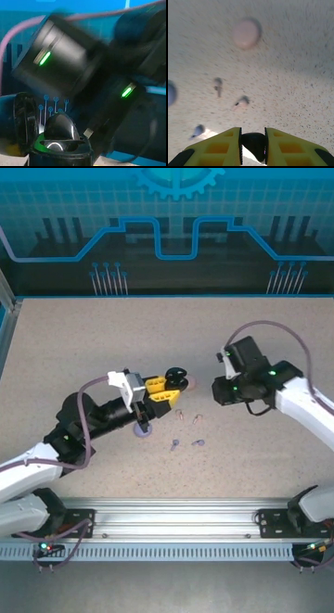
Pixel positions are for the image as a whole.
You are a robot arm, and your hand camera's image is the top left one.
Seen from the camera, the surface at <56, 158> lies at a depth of 0.063 m.
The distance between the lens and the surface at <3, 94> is 0.838 m.
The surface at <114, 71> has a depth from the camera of 0.226 m.
